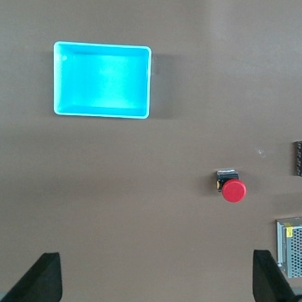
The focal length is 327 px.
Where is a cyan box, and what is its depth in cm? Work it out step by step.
Position in the image: (101, 79)
Opposite edges: (54, 78), (149, 82)
Span in the image = √((149 - 54)² + (82 - 78)²) = 95 px
Physical span ≈ 15.5 cm
Distance = focal length · physical span / span in the image = 327 · 15.5 / 95 = 53.4 cm
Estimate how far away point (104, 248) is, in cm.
60.3
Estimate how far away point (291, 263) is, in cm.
58.8
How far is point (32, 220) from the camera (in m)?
0.589
